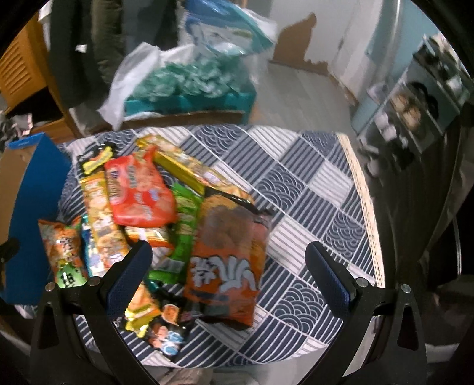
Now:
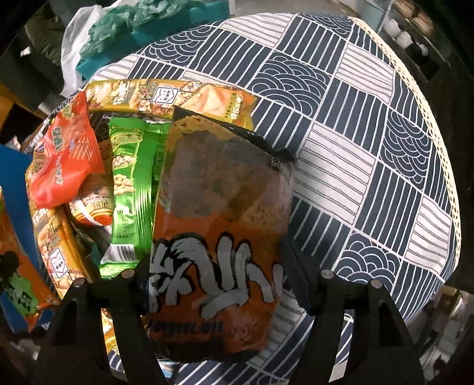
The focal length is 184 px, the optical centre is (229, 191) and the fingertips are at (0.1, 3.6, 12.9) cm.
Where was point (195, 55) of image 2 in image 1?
[228, 152]
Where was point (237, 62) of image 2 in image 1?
[252, 166]
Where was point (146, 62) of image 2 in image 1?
[194, 141]
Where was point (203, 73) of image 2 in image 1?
[230, 167]
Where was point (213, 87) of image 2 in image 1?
[238, 188]
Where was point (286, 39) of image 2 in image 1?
[286, 154]
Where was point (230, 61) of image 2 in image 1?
[249, 164]
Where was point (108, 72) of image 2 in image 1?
[163, 133]
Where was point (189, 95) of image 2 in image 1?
[225, 185]
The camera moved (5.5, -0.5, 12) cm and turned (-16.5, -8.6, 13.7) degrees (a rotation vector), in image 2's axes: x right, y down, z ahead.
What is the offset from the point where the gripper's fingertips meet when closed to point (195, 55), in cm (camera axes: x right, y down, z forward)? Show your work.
In image 1: (228, 152)
Lens distortion: too large to triangulate
Depth by eye ≈ 16.4 cm
Right of the camera ≈ -3.8 cm
Down from the camera ≈ -15.5 cm
Offset = (right, down, depth) − fingertips = (-3.8, -15.5, 16.4) − (0.1, 3.6, 12.9) = (-3.9, -19.1, 3.5) cm
Between the fingers? no
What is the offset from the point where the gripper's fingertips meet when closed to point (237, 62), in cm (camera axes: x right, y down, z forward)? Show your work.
In image 1: (252, 166)
Lens distortion: too large to triangulate
Depth by eye ≈ 16.1 cm
Right of the camera ≈ 0.8 cm
Down from the camera ≈ -13.8 cm
Offset = (right, down, depth) − fingertips = (0.8, -13.8, 16.1) − (0.1, 3.6, 12.9) = (0.7, -17.4, 3.2) cm
Between the fingers? no
